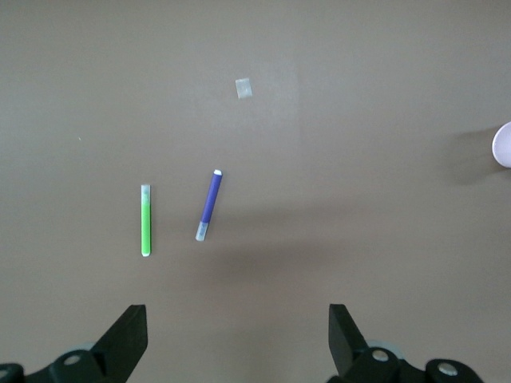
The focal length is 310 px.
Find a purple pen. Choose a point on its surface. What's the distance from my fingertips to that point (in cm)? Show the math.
Where the fingertips would meet: at (238, 311), depth: about 16.4 cm
Purple pen: at (217, 175), depth: about 54.3 cm
Forward = object depth - fingertip depth = 54.3 - 16.4 = 37.9 cm
Right of the fingertips: about -6.0 cm
Down from the fingertips: about -9.7 cm
Distance = sqrt(forward^2 + right^2 + down^2) = sqrt(37.9^2 + (-6.0)^2 + (-9.7)^2) = 39.6 cm
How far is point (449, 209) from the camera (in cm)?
55.5
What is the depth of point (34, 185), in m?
0.557
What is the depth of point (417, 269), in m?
0.576
